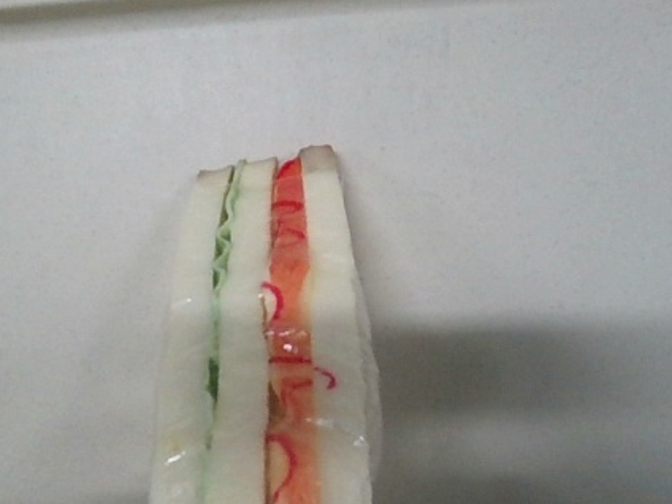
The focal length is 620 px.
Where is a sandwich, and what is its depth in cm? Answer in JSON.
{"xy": [260, 427], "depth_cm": 13.2}
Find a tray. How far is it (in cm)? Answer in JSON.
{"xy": [601, 189], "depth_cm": 19.6}
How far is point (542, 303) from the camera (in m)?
0.20
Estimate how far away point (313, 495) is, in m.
0.12
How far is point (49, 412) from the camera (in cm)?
22.5
